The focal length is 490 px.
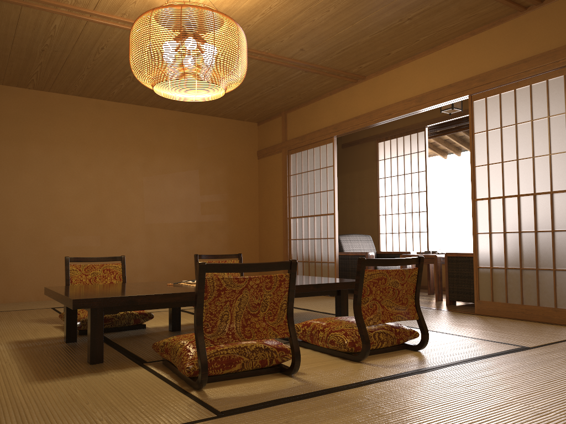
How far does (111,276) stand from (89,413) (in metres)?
2.44

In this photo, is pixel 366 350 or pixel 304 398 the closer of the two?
pixel 304 398

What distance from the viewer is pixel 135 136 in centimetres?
645

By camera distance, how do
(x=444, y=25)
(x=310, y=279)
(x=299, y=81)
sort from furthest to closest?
(x=299, y=81)
(x=444, y=25)
(x=310, y=279)

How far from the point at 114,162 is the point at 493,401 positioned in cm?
550

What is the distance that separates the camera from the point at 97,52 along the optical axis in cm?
473

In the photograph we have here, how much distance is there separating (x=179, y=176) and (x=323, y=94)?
225cm

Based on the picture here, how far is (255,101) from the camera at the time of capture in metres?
6.39

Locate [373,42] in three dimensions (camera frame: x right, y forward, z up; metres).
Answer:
(0.85, 4.57, 1.67)

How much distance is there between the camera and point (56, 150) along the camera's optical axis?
5917 millimetres

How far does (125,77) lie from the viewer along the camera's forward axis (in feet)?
17.7

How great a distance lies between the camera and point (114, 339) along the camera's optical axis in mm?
3283

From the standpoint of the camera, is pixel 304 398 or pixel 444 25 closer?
pixel 304 398

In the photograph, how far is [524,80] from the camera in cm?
396

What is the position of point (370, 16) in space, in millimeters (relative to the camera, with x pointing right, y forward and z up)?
(724, 4053, 1697)

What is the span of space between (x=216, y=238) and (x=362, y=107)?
2822 mm

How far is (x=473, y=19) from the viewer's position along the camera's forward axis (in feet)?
13.5

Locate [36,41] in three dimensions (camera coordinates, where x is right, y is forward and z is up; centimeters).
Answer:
(-224, 446, 164)

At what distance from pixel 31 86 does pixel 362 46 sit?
3.81 metres

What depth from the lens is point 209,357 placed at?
2189 millimetres

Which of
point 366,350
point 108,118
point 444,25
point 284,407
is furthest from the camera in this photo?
point 108,118

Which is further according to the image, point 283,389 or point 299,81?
point 299,81

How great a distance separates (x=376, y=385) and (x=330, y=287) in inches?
48.8
